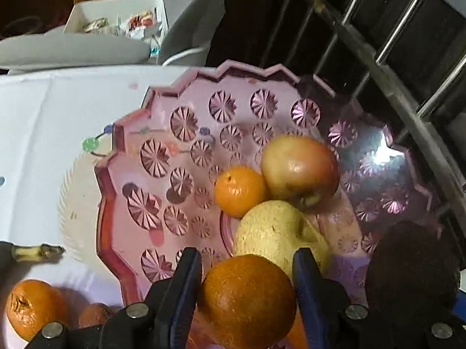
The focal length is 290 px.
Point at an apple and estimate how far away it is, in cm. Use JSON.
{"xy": [300, 165], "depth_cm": 22.2}
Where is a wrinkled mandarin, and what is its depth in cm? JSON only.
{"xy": [32, 310], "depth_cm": 13.4}
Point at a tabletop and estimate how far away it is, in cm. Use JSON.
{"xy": [8, 127], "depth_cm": 23.4}
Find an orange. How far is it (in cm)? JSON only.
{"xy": [247, 303], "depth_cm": 9.7}
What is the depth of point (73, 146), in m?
0.24
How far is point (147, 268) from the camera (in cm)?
15.4
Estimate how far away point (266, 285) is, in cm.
10.2
